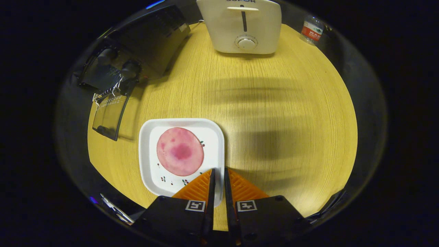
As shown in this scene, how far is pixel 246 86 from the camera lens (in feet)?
0.533

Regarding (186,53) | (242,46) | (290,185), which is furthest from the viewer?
(186,53)

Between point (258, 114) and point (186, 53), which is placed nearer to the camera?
point (258, 114)

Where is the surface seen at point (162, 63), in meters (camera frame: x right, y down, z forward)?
(-0.129, -0.150, 0.173)

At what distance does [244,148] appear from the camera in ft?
0.473

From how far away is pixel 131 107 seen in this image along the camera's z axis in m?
0.193

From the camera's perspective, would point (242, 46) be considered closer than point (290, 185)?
No

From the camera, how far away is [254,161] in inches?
5.46

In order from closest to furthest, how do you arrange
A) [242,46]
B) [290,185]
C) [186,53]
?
[290,185] < [242,46] < [186,53]

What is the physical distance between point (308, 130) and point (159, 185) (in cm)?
27.8

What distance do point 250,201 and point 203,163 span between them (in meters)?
0.097

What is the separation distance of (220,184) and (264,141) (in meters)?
0.088

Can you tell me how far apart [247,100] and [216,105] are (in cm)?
4.8

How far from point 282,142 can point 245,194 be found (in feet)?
0.315

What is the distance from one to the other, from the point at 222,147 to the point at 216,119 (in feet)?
0.158

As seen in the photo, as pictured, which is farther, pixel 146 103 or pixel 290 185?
pixel 146 103

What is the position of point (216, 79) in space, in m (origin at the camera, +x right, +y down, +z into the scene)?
(-0.010, -0.088, 0.171)

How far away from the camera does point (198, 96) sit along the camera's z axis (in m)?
0.168

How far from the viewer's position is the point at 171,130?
0.530ft

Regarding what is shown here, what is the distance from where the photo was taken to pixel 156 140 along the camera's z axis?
0.163 meters

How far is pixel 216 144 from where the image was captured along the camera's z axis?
0.151 meters

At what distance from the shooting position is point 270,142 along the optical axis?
0.141 meters

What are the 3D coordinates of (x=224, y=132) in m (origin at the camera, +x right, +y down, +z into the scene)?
(0.003, 0.011, 0.153)
